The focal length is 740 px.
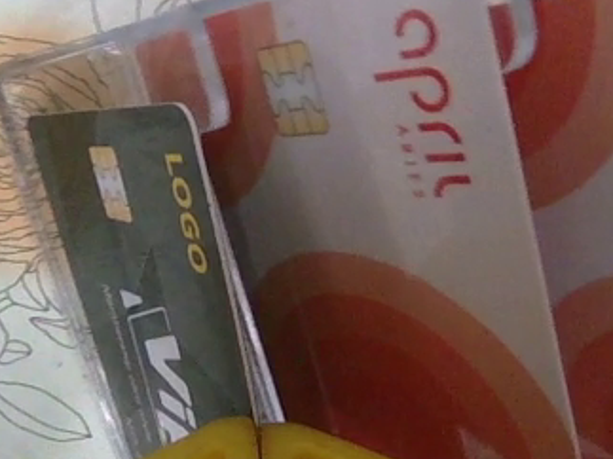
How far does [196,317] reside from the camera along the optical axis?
9.9cm

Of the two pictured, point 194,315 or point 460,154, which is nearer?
point 460,154

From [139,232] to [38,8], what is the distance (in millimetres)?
47

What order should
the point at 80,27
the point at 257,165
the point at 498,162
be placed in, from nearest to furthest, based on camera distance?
the point at 498,162
the point at 257,165
the point at 80,27

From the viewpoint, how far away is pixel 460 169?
73 millimetres

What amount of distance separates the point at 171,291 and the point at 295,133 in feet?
0.100

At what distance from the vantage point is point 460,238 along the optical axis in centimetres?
7.7

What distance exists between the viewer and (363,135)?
8.0 centimetres

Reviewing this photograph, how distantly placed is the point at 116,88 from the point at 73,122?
0.018 m

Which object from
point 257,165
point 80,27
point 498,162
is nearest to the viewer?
point 498,162

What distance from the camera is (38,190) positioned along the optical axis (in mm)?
127

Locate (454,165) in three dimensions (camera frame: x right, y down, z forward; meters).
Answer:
(0.014, -0.006, 0.073)

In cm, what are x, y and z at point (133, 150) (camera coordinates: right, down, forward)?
(-2.3, -1.1, 9.7)

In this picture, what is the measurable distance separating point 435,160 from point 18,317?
0.089 meters

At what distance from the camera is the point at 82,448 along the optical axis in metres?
0.141

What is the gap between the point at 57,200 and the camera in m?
0.123

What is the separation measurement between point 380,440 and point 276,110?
0.140ft

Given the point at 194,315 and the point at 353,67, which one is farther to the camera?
the point at 194,315

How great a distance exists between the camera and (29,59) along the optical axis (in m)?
0.122

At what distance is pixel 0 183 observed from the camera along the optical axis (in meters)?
0.125

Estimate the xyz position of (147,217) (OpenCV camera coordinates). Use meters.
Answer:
(-0.022, -0.002, 0.100)

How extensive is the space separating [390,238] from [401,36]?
23 mm
